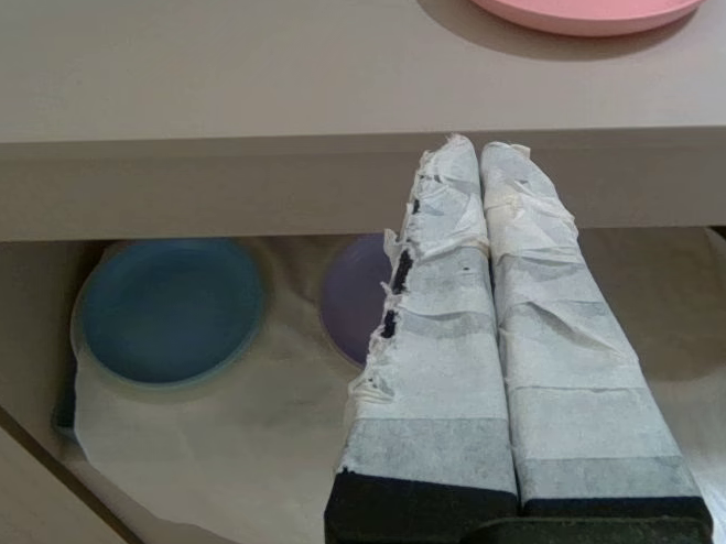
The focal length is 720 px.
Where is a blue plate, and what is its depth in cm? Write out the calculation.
Pixel: (175, 296)
Edge pixels: (79, 313), (262, 313)
Apparent size = 262 - 79 = 183 px
Real size ~ 20.0 cm
Distance from the camera = focal length * real size / apparent size = 720 * 20.0 / 183 = 78.7 cm
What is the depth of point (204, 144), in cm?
40.2
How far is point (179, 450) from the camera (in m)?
0.748
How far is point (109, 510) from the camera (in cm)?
88.3
